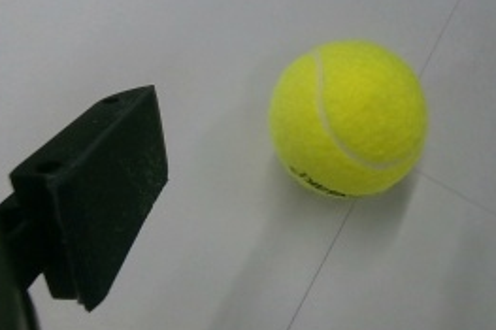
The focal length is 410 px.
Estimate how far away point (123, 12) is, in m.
0.234
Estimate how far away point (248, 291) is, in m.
0.170
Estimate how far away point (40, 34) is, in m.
0.220
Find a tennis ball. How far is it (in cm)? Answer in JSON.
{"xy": [347, 115], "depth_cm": 14.5}
